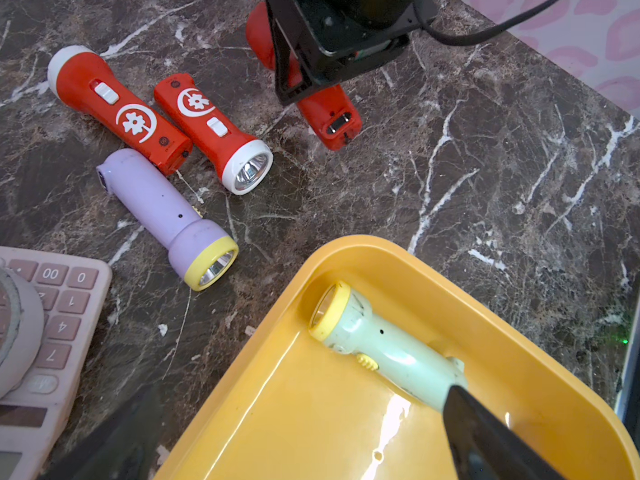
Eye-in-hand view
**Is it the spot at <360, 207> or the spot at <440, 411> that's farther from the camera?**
The more distant is the spot at <360, 207>.

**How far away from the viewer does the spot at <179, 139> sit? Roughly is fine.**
Roughly 243 mm.

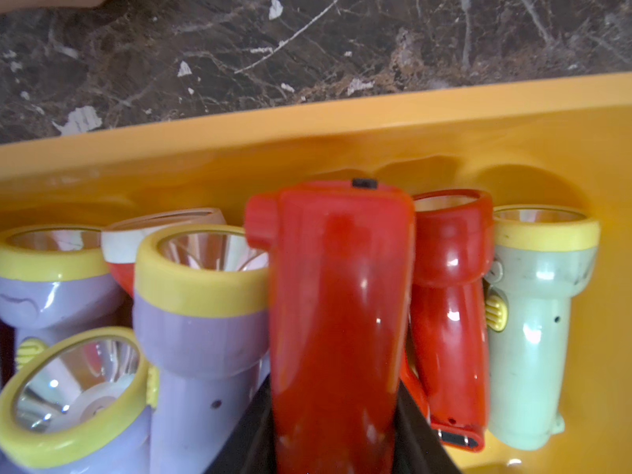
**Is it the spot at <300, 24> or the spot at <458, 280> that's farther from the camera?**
The more distant is the spot at <300, 24>.

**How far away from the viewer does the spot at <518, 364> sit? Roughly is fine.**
Roughly 124 mm.

